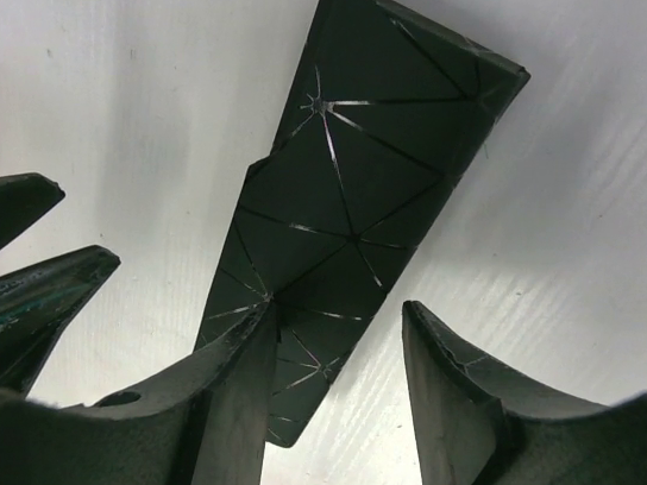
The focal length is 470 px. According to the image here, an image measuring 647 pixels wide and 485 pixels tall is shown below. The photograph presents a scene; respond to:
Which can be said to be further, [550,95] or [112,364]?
[112,364]

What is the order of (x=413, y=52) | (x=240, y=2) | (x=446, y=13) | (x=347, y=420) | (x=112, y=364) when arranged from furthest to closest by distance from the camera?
1. (x=112, y=364)
2. (x=347, y=420)
3. (x=240, y=2)
4. (x=446, y=13)
5. (x=413, y=52)

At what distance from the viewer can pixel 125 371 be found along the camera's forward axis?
0.269m

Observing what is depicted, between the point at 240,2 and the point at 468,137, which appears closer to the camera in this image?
the point at 468,137

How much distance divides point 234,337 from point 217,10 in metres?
0.109

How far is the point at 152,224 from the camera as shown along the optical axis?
209mm

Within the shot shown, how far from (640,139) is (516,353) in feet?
0.266

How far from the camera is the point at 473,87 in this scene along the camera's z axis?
107 mm

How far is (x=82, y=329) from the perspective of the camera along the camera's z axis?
10.55 inches

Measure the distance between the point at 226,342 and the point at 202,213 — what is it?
0.326 ft

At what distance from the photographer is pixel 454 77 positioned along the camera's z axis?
10.7 cm

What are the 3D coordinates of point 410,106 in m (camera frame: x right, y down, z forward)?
(0.021, -0.033, 0.112)

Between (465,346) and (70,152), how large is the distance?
191 mm

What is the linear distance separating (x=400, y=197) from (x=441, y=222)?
0.116 ft

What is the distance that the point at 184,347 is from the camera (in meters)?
0.238

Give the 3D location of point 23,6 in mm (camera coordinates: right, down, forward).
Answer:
(-116, -91, 187)

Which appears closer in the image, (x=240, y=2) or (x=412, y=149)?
(x=412, y=149)

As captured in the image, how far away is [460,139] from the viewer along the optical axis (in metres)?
0.113

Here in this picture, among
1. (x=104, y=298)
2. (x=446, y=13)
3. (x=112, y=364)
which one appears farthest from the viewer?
(x=112, y=364)

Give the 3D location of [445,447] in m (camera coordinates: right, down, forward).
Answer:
(0.024, 0.040, 0.088)

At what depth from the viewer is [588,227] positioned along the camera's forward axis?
13.5 cm

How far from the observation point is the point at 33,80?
0.660ft
